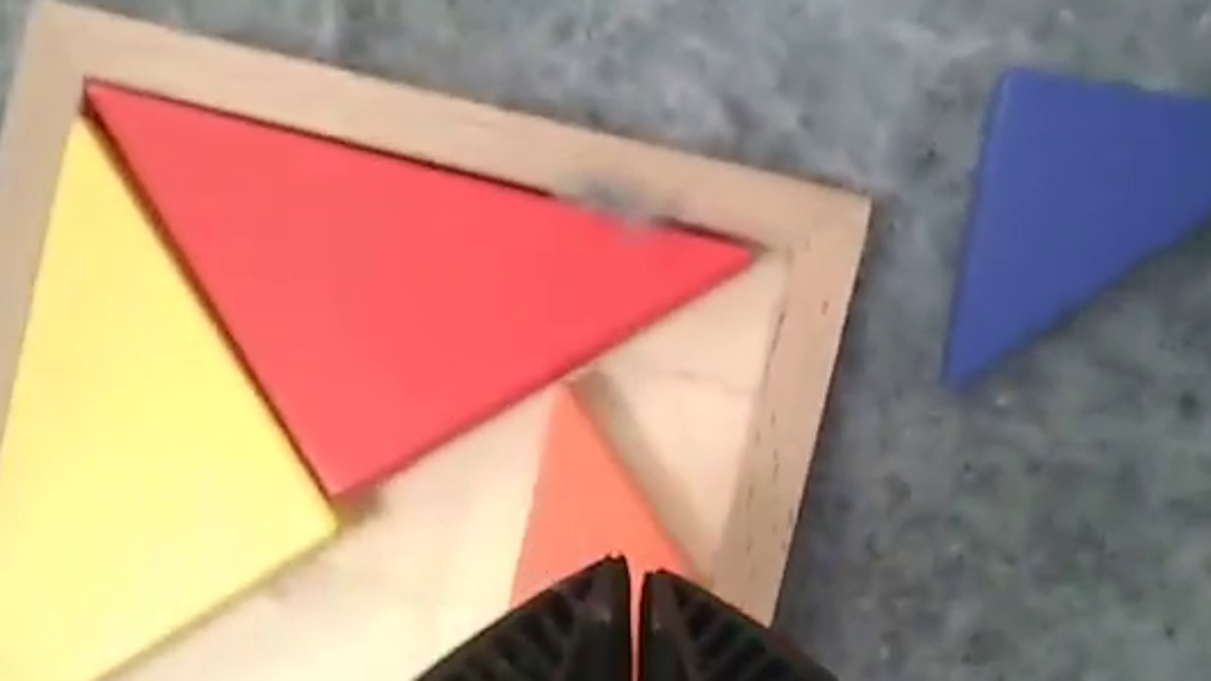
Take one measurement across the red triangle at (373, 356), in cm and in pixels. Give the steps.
Actual span ≈ 5.0 cm
Opposite edges: (339, 494), (421, 163)
Span in the image = √((421 - 339)² + (494 - 163)²) = 341 px
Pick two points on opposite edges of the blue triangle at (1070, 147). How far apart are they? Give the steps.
Actual span ≈ 3.3 cm
Opposite edges: (1018, 69), (1143, 257)
Span in the image = √((1143 - 1018)² + (257 - 69)²) = 226 px
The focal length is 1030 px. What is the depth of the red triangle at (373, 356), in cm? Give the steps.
Distance = focal length × actual span / span in the image = 1030 × 5.0 / 341 = 15.1 cm
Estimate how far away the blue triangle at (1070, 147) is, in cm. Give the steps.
Distance = focal length × actual span / span in the image = 1030 × 3.3 / 226 = 15.0 cm
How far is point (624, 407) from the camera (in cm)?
15.6
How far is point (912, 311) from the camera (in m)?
0.157
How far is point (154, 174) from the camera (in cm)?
15.1
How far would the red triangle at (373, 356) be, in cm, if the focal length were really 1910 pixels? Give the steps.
Distance = focal length × actual span / span in the image = 1910 × 5.0 / 341 = 28.0 cm
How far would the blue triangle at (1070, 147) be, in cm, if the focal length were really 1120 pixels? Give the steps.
Distance = focal length × actual span / span in the image = 1120 × 3.3 / 226 = 16.4 cm
